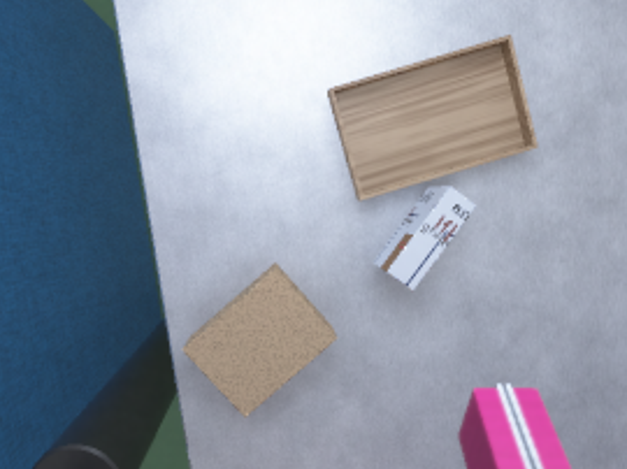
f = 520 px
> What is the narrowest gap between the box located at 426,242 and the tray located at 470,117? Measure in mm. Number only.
7
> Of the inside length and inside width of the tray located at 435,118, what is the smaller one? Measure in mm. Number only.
96
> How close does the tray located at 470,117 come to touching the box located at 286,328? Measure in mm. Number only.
97
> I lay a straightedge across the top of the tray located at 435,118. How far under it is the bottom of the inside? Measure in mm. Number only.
16
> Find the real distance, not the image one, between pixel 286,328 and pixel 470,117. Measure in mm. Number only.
258
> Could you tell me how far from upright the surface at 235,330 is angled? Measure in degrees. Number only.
90
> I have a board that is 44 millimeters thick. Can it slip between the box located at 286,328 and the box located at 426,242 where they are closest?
yes
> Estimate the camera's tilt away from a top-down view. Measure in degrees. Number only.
6
